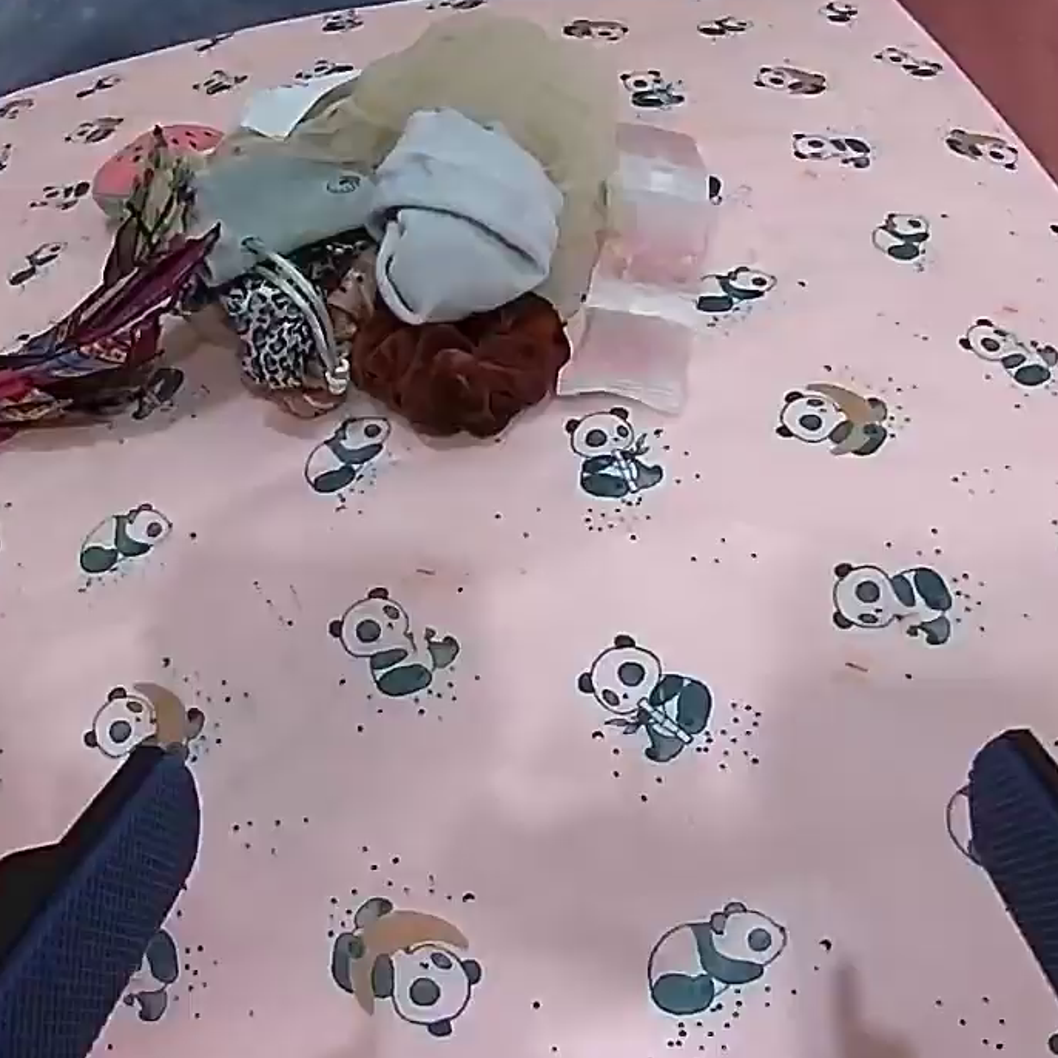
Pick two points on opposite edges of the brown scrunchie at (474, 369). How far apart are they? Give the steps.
Physical size ≈ 6.8 cm
Edge pixels: (356, 378), (566, 363)
Apparent size = √((566 − 356)² + (378 − 363)²) = 211 px
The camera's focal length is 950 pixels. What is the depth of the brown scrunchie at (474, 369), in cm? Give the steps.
Distance = focal length × physical size ÷ apparent size = 950 × 6.8 ÷ 211 = 30.6 cm
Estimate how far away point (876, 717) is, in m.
0.23
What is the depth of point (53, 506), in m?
0.29
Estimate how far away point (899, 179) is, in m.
0.38
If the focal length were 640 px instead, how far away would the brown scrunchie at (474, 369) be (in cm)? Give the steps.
Distance = focal length × physical size ÷ apparent size = 640 × 6.8 ÷ 211 = 20.6 cm
